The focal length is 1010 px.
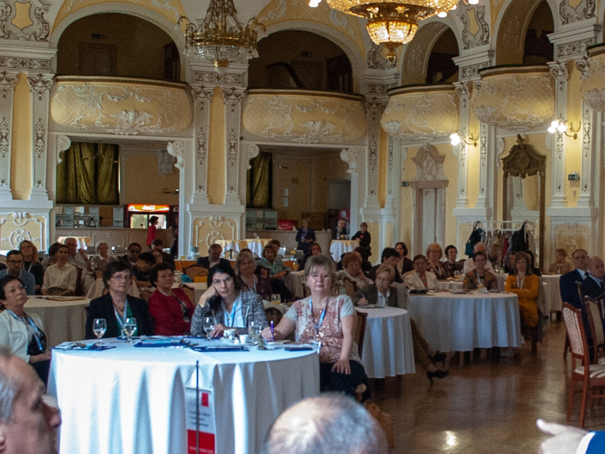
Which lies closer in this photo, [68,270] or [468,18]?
[68,270]

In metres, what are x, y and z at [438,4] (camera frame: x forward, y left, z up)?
(8.90, -1.20, 1.96)

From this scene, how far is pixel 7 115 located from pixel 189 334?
1489 cm

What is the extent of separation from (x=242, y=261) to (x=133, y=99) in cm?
1183

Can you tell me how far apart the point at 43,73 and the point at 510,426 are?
15686 millimetres

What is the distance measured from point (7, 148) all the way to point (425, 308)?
12.4 m

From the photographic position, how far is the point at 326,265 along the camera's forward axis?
678cm

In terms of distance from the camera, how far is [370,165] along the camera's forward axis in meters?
22.9

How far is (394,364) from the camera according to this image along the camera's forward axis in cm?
891

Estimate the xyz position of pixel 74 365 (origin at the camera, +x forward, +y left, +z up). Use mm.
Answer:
(5969, 1297, -800)

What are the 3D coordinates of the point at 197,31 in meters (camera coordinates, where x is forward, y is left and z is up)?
(16.38, 1.61, 3.07)

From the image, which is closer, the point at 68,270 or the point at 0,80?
the point at 68,270

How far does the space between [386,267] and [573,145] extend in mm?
8400

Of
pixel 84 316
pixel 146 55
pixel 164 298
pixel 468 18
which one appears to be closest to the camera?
pixel 164 298

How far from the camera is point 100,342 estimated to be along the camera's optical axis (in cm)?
661

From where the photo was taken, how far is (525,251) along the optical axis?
46.1 feet

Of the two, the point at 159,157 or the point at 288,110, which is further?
the point at 159,157

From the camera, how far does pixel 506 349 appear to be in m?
12.0

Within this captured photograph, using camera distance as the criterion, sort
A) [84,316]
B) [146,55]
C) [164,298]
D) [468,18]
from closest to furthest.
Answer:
[164,298]
[84,316]
[468,18]
[146,55]

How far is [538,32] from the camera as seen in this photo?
2044cm

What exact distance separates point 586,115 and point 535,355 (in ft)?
22.6

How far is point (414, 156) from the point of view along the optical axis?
22.2 m

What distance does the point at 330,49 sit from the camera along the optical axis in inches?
1010
